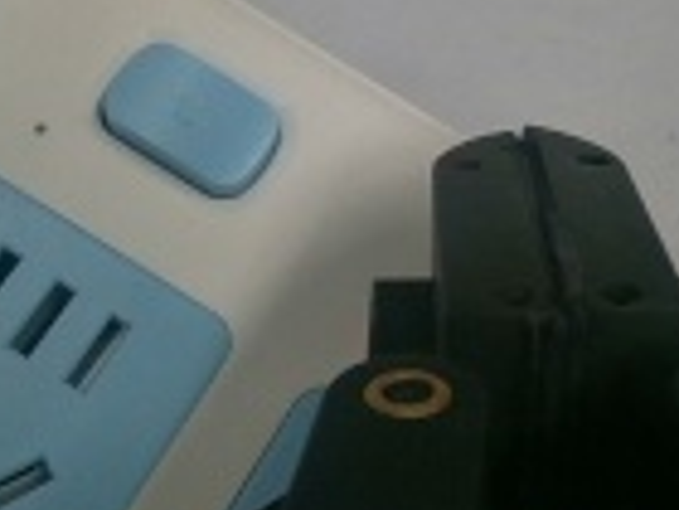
Compared with point (x=657, y=337), point (x=70, y=371) is farther from the lens by 33 mm.
Compared with point (x=21, y=31), point (x=652, y=201) is farther from the lens by 32 mm.
Compared with point (x=80, y=386), point (x=327, y=26) is farther from the lens by 44 mm.
